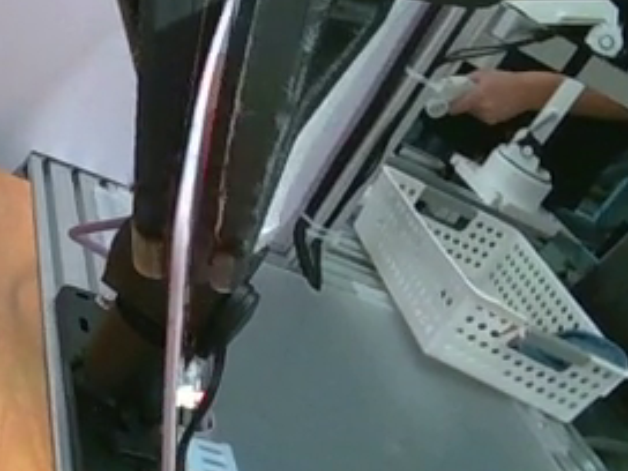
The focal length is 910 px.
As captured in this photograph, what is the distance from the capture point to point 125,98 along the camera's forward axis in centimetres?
80.8

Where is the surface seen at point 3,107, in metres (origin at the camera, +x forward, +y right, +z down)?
(0.761, -0.272, -0.113)

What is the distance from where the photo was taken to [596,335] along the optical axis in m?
0.93

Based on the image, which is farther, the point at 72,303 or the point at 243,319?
the point at 72,303

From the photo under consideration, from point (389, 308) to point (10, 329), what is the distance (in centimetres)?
47.1

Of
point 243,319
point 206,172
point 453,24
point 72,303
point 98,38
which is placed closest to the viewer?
point 206,172

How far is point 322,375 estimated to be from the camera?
0.76 metres

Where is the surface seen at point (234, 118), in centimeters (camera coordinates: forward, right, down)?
(9.8, -0.9, -1.3)

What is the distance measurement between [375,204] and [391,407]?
0.33 m

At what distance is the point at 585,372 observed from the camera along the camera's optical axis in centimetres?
92.0

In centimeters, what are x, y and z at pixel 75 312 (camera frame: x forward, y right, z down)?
(61.6, -16.6, 5.4)

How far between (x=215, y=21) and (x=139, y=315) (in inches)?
17.57

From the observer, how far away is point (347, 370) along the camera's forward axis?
797 mm

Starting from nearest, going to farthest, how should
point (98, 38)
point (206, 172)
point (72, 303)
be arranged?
1. point (206, 172)
2. point (72, 303)
3. point (98, 38)

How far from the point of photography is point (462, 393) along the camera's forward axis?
0.89 metres

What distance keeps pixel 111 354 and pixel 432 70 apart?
449mm

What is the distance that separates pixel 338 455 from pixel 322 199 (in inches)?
12.17

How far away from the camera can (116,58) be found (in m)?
0.78

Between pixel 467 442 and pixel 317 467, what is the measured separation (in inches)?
8.11

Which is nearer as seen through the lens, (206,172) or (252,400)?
(206,172)

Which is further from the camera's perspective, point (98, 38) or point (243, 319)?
point (98, 38)

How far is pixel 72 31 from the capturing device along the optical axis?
749mm

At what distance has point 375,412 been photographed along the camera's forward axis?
29.94 inches
